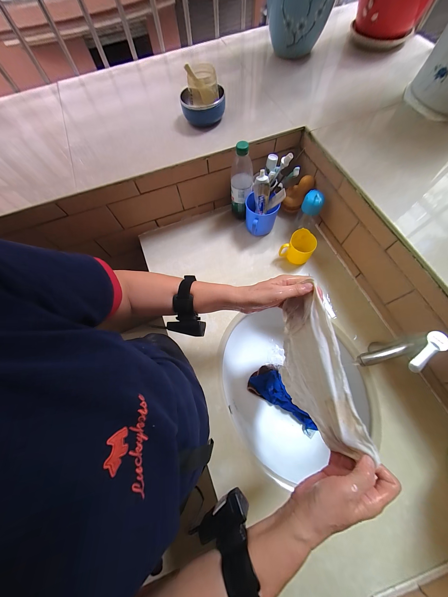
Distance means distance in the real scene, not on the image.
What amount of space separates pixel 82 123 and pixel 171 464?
3.263 ft

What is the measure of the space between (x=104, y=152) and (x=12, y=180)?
47.5 cm

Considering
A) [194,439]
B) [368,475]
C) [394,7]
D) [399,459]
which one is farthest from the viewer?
[394,7]

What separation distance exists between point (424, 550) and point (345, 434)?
1.166 ft

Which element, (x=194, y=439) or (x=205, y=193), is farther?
(x=205, y=193)

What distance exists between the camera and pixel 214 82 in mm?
521

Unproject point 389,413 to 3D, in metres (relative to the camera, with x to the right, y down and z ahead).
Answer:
(0.386, 0.268, 0.479)

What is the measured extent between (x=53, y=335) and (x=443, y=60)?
900 millimetres

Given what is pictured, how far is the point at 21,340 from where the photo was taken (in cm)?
16.9

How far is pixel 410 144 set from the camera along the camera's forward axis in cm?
49.4

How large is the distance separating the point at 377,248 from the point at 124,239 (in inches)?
28.01

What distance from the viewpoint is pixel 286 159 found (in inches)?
20.66

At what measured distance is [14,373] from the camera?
158 mm

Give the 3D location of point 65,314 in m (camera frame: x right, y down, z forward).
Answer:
(-0.170, 0.017, 0.220)

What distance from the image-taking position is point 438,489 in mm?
417

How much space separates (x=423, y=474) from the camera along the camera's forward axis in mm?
432

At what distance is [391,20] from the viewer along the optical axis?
586mm

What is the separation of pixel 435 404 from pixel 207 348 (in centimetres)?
53.8

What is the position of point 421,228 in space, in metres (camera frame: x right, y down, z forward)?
(0.785, -0.279, 0.815)

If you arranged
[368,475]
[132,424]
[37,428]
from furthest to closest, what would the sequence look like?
[368,475], [132,424], [37,428]

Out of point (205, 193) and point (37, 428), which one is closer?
point (37, 428)

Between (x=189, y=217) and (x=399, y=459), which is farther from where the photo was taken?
(x=189, y=217)

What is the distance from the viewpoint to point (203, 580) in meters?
0.240
